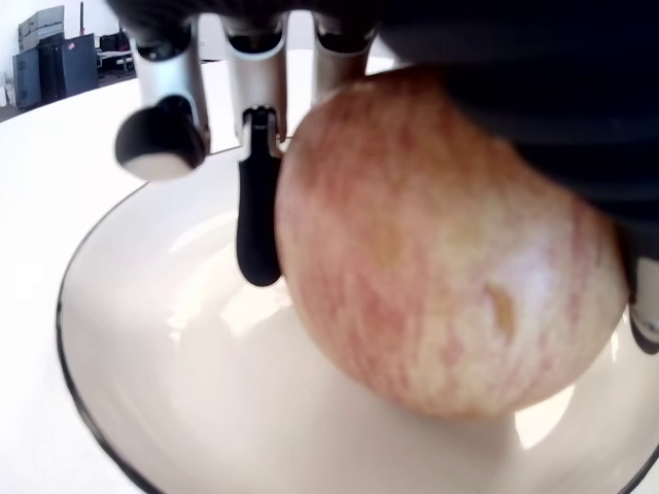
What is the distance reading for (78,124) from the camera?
0.399 meters

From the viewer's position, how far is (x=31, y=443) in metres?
0.092

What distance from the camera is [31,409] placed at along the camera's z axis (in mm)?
103

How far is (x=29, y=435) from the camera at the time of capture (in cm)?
9.4

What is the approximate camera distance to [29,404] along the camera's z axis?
0.104 m

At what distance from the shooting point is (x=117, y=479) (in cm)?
9.0
